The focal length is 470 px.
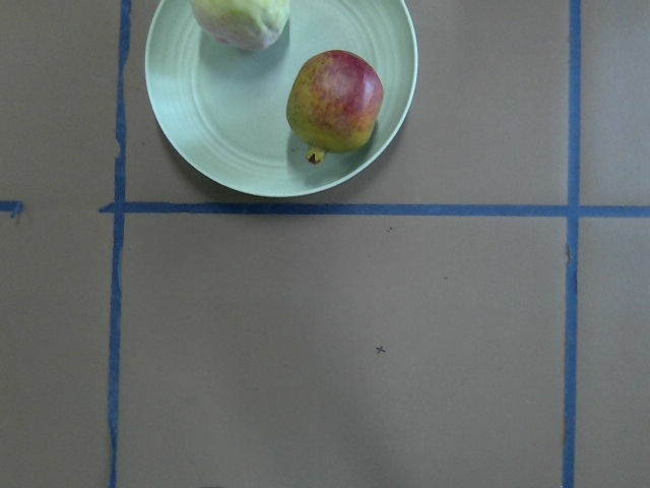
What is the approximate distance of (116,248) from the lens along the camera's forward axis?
16.70 inches

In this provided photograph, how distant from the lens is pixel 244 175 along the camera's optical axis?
404mm

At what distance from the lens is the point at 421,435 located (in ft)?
1.355

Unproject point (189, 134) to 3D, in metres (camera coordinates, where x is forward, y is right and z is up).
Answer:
(0.406, -0.118, 0.093)

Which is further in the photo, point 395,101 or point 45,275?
point 45,275

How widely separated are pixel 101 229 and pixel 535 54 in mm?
419

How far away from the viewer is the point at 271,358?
419 millimetres

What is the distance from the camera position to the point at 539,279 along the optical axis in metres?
0.412

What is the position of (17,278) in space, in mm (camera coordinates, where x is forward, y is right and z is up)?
(426, -281, -32)

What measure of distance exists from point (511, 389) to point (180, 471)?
303 millimetres

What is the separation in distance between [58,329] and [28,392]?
64 mm

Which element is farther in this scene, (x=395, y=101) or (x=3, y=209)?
(x=3, y=209)

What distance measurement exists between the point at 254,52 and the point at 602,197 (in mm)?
333

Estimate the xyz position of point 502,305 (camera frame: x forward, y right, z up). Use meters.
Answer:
(0.413, 0.155, -0.055)

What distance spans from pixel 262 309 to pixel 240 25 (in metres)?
0.235

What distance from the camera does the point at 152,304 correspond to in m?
0.423

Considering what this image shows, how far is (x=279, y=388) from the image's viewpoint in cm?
41.8

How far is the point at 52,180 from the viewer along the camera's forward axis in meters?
0.427

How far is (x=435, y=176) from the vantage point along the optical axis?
0.416m

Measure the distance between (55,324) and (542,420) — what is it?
17.42 inches
